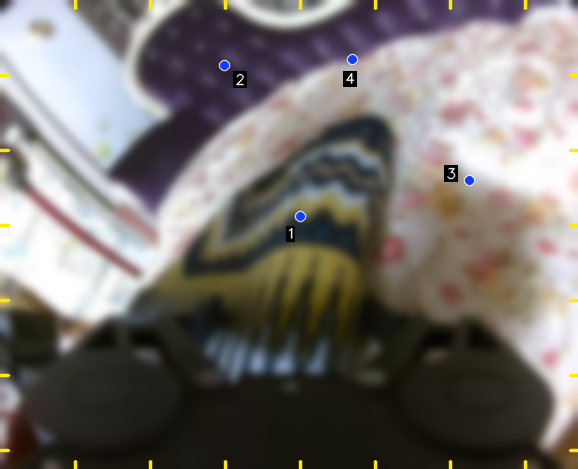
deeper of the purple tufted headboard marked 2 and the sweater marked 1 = purple tufted headboard
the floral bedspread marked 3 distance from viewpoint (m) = 0.155
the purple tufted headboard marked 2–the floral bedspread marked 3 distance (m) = 0.748
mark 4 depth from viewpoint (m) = 0.496
